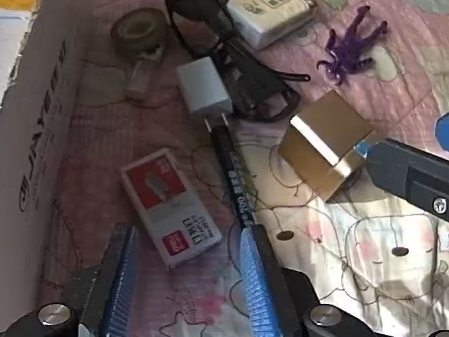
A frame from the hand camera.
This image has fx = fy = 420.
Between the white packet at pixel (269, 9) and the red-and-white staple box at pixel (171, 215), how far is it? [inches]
around 8in
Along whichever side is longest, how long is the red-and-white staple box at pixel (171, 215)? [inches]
around 3in
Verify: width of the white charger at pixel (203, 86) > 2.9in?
no
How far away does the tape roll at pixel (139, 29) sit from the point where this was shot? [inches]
around 13in
